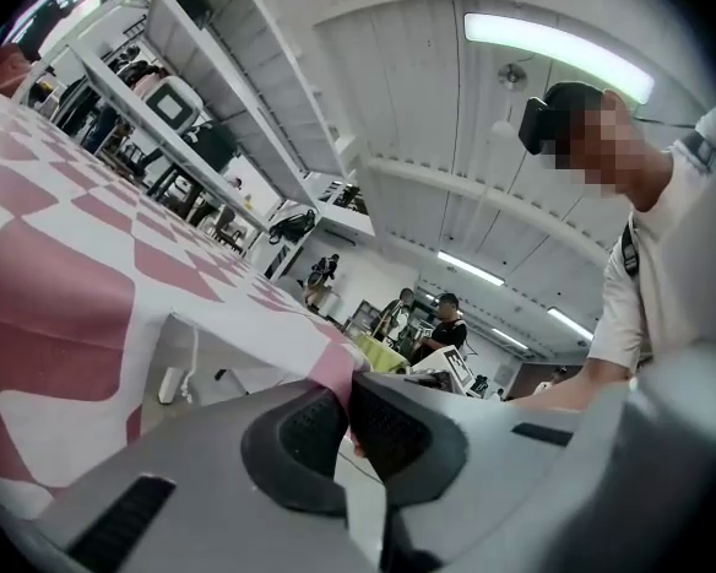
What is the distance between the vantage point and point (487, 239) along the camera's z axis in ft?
8.509

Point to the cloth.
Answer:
[64,301]

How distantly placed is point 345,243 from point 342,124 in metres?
3.643

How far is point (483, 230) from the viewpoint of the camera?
246.6cm

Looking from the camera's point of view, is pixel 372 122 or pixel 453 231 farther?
pixel 453 231

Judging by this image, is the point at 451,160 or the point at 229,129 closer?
the point at 229,129

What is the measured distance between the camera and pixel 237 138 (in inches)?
41.04

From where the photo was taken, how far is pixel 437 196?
2485mm

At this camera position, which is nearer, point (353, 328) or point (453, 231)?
point (453, 231)

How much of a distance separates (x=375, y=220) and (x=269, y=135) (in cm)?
296.5

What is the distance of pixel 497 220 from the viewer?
215.4 centimetres

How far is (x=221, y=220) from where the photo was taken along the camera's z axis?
5.931 feet

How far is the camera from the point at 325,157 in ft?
4.769

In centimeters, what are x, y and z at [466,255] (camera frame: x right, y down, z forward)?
(209.1, -58.1, 328.3)

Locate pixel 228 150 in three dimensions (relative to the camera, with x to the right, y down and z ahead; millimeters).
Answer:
(-764, -819, 804)

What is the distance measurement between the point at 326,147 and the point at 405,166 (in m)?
1.342

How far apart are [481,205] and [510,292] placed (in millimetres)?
2448

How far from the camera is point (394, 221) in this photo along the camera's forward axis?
12.234ft
